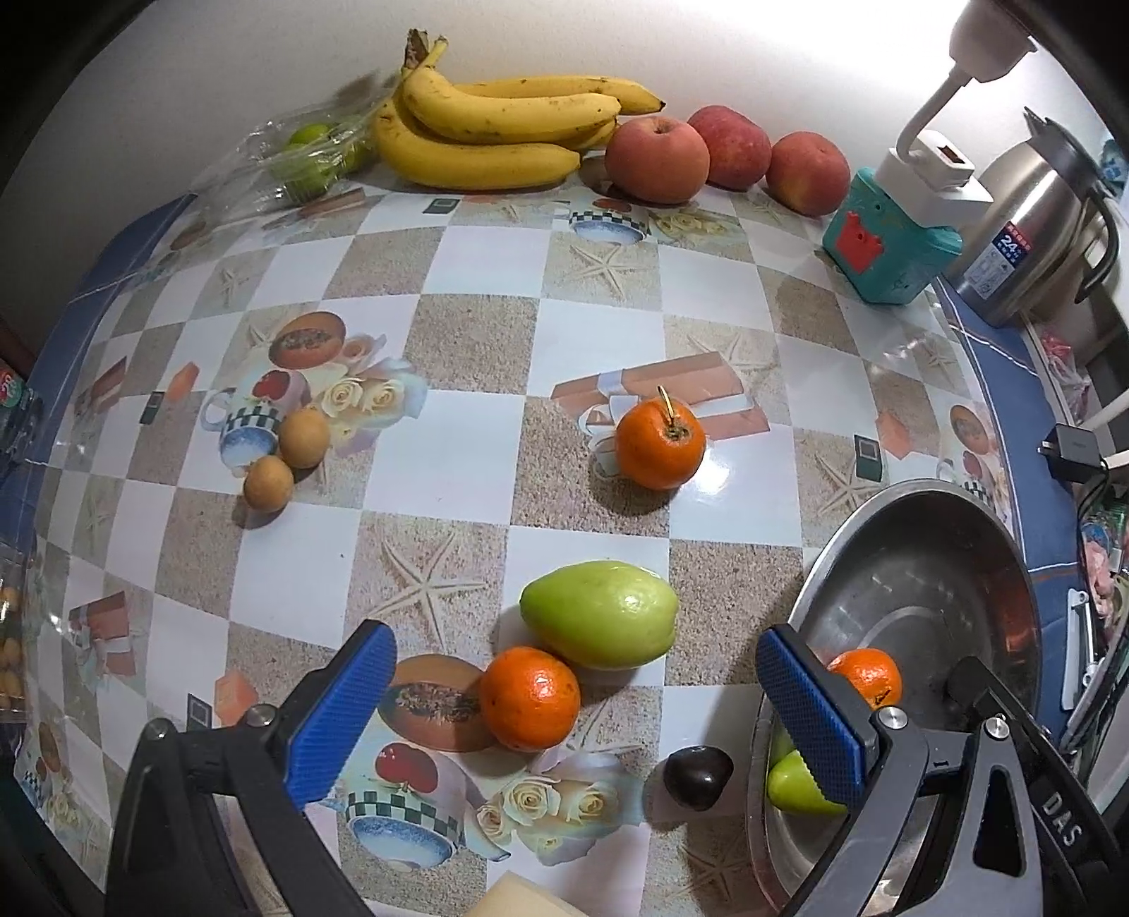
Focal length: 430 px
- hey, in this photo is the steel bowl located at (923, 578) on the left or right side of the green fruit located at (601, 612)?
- Right
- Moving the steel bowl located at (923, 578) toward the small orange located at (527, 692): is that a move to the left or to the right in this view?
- Left
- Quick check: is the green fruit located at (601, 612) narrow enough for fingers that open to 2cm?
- No
